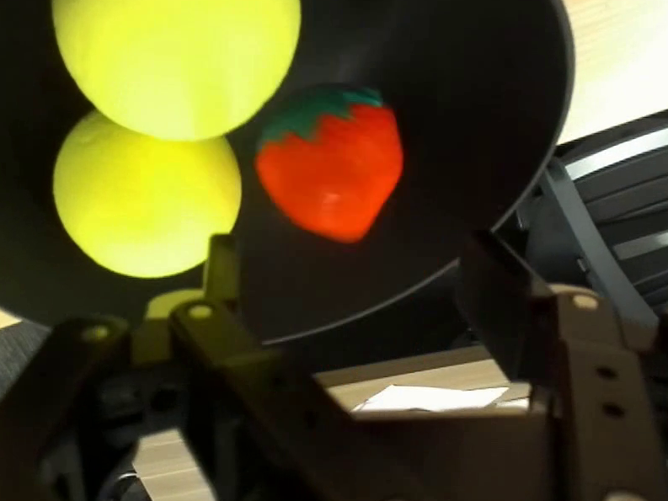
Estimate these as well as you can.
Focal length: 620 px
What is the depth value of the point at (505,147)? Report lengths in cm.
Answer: 19.4cm
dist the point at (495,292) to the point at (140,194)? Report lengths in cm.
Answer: 9.9cm
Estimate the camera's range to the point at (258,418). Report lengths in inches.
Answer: 3.2in
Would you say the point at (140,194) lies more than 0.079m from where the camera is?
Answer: Yes
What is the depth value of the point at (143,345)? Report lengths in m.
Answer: 0.111m
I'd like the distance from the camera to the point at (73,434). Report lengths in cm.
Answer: 9.0cm
